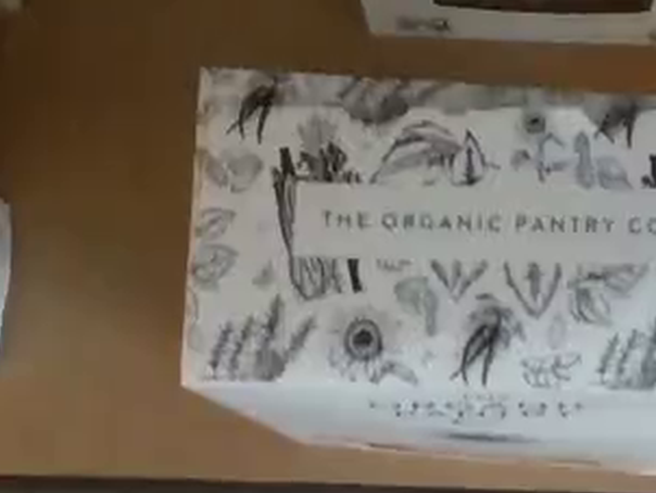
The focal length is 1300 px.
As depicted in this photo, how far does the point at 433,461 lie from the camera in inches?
16.65

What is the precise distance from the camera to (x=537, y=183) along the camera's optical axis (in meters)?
0.25

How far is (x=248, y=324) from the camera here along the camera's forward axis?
0.25 metres

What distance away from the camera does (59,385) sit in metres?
0.45

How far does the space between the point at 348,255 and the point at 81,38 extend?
0.808ft

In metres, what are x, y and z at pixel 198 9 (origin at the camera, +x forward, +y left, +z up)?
(0.468, 0.045, 0.083)

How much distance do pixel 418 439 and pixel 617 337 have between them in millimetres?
102

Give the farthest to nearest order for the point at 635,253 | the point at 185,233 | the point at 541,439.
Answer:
the point at 185,233 → the point at 541,439 → the point at 635,253

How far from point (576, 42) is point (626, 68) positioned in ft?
0.07

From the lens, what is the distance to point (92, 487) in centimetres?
51.0

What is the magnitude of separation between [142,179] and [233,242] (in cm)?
20.5

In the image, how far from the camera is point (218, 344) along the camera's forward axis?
254mm

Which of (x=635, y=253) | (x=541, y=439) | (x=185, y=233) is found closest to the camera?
(x=635, y=253)

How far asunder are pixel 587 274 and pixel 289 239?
0.190 ft

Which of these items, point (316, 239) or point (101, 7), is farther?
point (101, 7)

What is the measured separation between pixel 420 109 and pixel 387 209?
21mm

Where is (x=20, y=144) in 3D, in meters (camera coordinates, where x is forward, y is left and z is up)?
(0.463, 0.105, 0.035)

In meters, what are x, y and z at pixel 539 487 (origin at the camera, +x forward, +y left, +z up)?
(0.425, -0.069, -0.079)

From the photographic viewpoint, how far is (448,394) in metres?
0.25

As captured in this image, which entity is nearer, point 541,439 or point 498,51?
point 541,439

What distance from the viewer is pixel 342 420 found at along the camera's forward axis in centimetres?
31.4

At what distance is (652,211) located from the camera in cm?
24.4

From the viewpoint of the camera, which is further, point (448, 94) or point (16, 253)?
point (16, 253)
